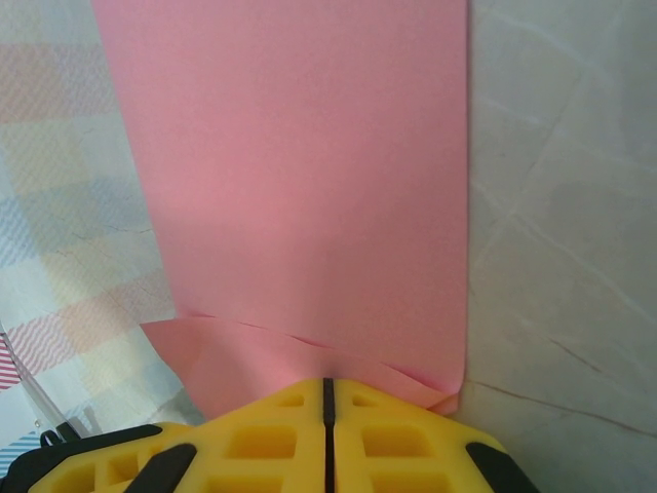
So how far away from us is the surface at (58, 42) in this picture? No need to be exact. -> Along the camera's viewing axis, the surface at (58, 42) is 13 cm out.
Of the two, the surface at (324, 438) and the surface at (186, 44), which is closest to the camera? -> For the surface at (324, 438) versus the surface at (186, 44), closer to the camera is the surface at (324, 438).
depth from camera for the surface at (339, 239)
No need to be exact. -> The distance from the camera to the surface at (339, 239) is 8 cm.
Find the distance between the surface at (211, 430) and the camera. No need to be exact. -> The surface at (211, 430) appears at a camera distance of 7 cm.
Give me the range from the camera to the surface at (189, 468). No need to be exact. -> The depth of the surface at (189, 468) is 6 cm.
